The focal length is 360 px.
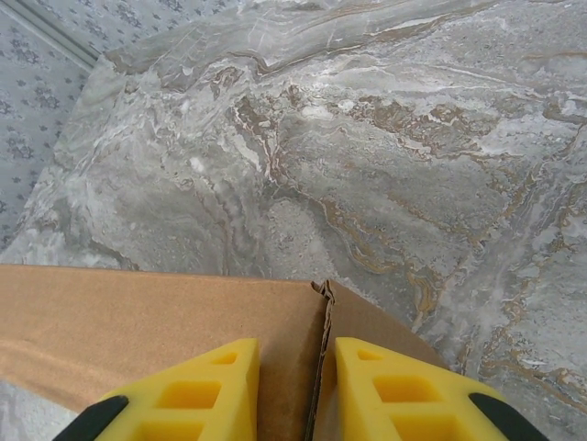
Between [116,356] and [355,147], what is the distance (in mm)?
243

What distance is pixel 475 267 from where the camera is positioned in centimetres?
22.4

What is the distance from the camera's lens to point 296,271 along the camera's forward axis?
0.29 metres

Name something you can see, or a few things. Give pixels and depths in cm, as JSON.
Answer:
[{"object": "box", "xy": [138, 322], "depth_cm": 12.5}]

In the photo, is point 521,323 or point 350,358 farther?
point 521,323

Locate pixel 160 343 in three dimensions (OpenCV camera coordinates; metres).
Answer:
(-0.043, 0.039, 0.114)

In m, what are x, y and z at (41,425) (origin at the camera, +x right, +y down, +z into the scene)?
(-0.279, 0.226, 0.392)

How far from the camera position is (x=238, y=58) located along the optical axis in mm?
453

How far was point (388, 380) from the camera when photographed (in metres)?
0.07

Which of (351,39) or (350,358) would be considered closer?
(350,358)

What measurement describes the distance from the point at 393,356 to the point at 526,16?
1.002 feet

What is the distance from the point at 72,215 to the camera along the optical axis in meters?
0.54

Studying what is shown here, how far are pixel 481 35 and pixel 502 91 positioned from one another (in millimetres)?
60

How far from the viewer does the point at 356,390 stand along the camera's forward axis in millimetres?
66

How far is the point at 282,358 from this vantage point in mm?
92

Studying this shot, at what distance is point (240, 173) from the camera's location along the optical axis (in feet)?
1.22

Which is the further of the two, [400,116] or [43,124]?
[43,124]

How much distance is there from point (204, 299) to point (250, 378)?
4.6 centimetres
